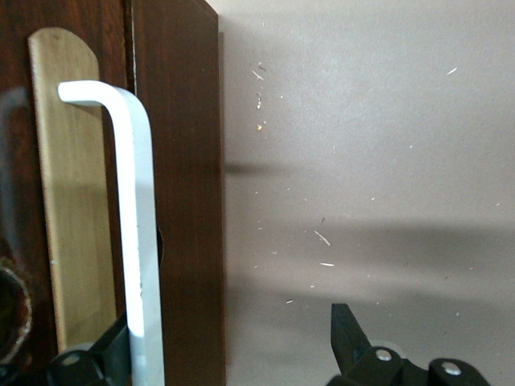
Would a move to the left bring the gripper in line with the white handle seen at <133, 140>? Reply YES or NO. YES
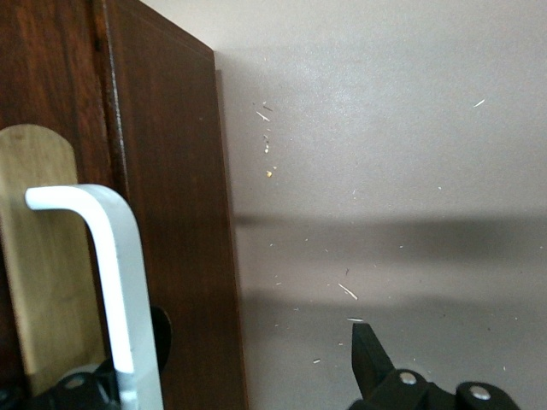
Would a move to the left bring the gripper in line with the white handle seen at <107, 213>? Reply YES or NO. YES
